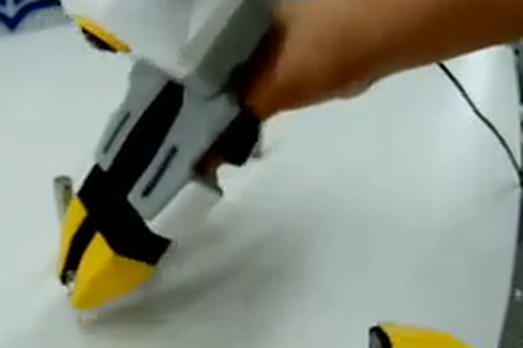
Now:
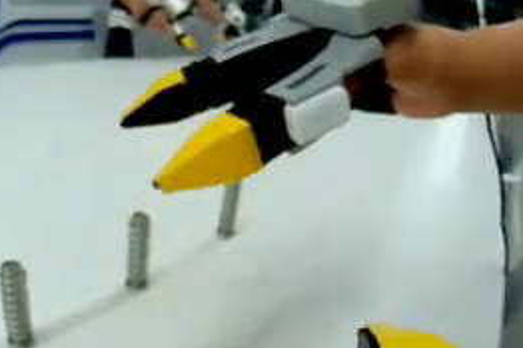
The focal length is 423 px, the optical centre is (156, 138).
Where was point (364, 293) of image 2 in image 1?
[384, 202]
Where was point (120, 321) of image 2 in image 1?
hidden
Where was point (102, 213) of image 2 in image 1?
hidden
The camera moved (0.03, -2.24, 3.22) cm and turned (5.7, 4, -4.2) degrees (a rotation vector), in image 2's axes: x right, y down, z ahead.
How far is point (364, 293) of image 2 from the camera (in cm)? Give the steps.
Same point in image 1: (384, 202)
Lens distortion: too large to triangulate
Depth by eye ≈ 28.7 cm
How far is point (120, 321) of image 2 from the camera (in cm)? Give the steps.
Same point in image 1: hidden, so can't triangulate
Depth by eye ≈ 25.4 cm
